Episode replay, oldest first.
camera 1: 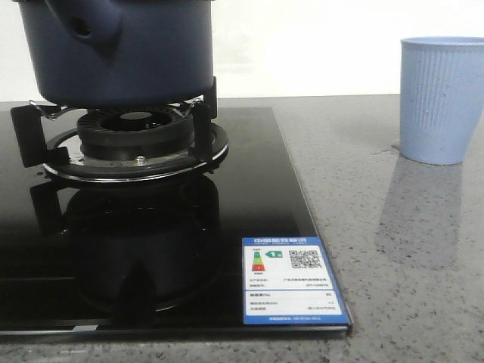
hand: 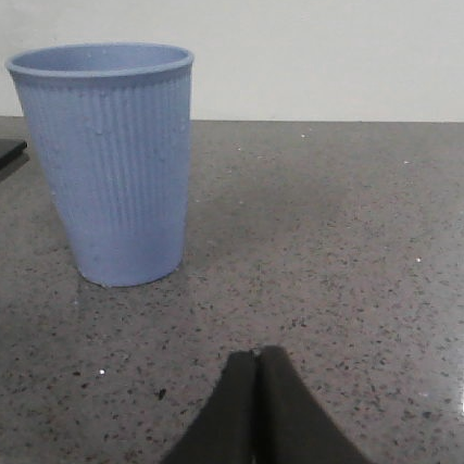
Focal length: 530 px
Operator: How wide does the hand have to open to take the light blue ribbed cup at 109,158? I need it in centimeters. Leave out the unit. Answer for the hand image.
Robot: 6.8
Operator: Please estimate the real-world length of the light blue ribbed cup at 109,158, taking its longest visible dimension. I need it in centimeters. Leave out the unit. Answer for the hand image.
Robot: 12.5
